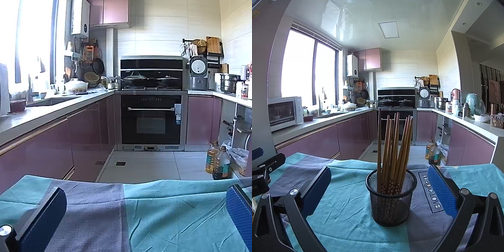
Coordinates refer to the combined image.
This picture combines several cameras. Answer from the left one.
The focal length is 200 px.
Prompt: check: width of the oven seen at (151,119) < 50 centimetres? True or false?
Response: false

